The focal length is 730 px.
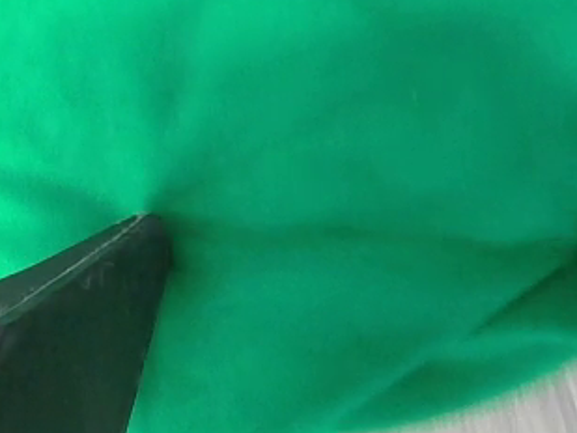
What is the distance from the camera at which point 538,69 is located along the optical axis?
5.03 inches

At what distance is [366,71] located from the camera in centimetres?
13.4

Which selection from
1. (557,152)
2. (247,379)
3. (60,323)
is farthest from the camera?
(247,379)

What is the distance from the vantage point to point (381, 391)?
0.511ft

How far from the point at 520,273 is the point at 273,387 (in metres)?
0.055

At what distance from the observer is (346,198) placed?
0.462ft

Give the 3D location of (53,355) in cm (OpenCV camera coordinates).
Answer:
(-3.2, 1.9, 10.8)

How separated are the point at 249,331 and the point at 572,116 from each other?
2.99 inches

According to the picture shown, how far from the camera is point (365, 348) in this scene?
149mm

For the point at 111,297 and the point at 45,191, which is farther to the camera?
the point at 45,191

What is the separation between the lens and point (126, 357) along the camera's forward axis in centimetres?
13.6

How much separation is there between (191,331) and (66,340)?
0.044 meters

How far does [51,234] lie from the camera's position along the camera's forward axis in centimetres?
15.3

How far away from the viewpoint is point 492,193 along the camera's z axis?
136 mm

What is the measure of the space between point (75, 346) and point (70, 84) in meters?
0.053

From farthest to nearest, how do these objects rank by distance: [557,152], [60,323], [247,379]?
[247,379] → [557,152] → [60,323]

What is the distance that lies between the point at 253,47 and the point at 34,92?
0.142 ft

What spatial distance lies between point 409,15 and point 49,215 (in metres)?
0.080

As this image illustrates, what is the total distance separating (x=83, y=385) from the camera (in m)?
0.119

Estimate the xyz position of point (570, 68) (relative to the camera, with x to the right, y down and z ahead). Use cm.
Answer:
(5.1, -2.7, 12.7)

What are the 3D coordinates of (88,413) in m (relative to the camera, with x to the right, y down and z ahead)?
(-0.030, 0.030, 0.121)

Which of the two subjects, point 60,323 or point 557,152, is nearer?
point 60,323
